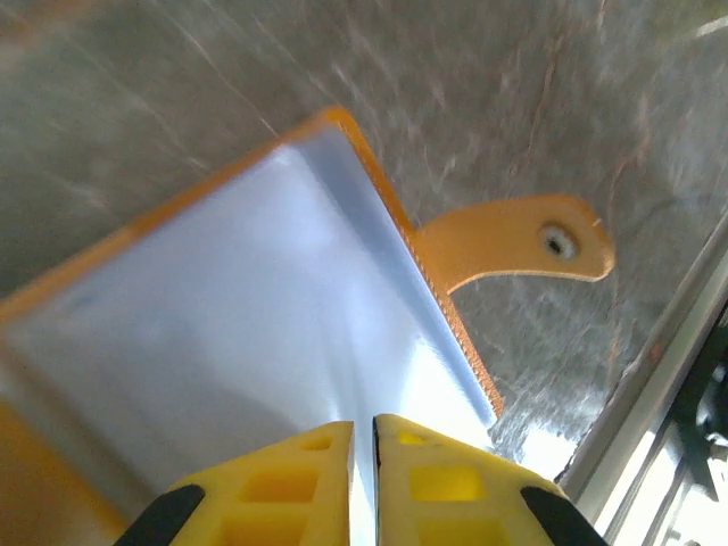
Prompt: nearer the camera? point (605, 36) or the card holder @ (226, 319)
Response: card holder @ (226, 319)

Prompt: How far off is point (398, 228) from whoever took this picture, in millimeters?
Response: 120

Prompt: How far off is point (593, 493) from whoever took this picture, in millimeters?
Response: 182

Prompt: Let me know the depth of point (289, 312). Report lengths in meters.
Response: 0.103

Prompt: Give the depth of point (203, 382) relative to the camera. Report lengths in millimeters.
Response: 92

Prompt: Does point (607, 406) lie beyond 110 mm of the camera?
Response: Yes

